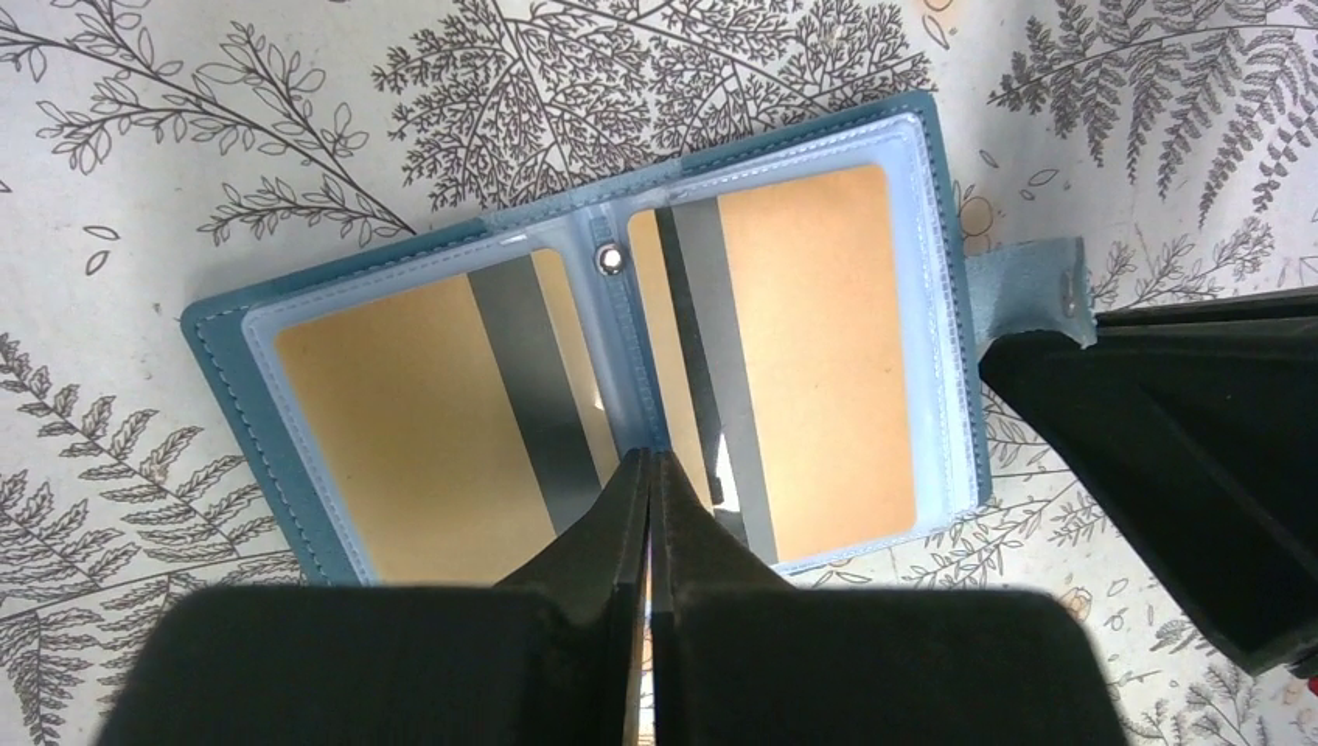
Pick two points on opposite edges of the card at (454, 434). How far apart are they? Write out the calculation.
Actual size ≈ 5.5 cm
Edge pixels: (330, 473), (597, 390)
Size in the image = √((597 − 330)² + (473 − 390)²) = 280 px
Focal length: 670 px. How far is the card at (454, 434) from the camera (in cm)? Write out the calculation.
Depth = focal length × actual size ÷ size in the image = 670 × 5.5 ÷ 280 = 13.2 cm
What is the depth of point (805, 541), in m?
0.16
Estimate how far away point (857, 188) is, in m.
0.14
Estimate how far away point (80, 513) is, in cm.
12.6
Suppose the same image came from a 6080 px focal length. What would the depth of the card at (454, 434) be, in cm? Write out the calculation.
Depth = focal length × actual size ÷ size in the image = 6080 × 5.5 ÷ 280 = 119.4 cm
